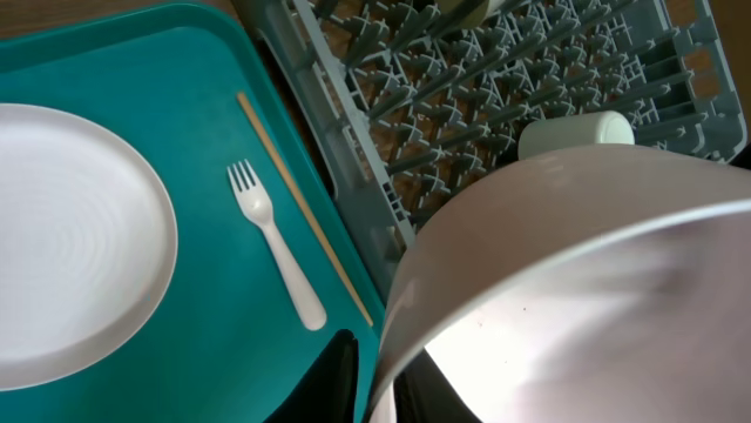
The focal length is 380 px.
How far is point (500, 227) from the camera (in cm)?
7.3
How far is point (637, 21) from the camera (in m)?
0.492
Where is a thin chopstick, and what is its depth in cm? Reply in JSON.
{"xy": [247, 106], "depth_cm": 32.5}
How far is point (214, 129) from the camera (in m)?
0.318
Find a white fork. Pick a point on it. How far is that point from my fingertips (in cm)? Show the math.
Where the fingertips would meet: at (372, 347), depth ≈ 9.5 cm
White fork: at (251, 194), depth ≈ 32.1 cm
Ahead = object depth − fingertip depth = 32.1 − 9.5 = 22.6 cm
Right of the fingertips ≈ -10.4 cm
Down from the fingertips ≈ -4.9 cm
Distance = √(ahead² + right² + down²) = √(22.6² + (-10.4)² + (-4.9)²) = 25.4 cm
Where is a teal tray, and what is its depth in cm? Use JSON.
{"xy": [144, 69], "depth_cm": 30.0}
